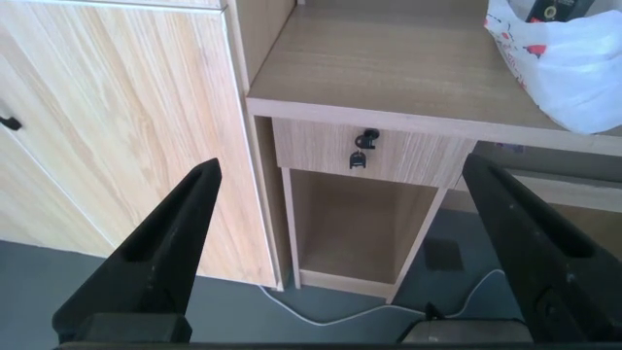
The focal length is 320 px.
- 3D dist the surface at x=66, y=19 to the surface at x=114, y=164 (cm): 26.4
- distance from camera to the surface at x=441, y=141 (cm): 44.0
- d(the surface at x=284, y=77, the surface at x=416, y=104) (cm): 18.8
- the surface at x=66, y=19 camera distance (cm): 37.5
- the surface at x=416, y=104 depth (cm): 41.5
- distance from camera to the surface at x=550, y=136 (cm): 39.0
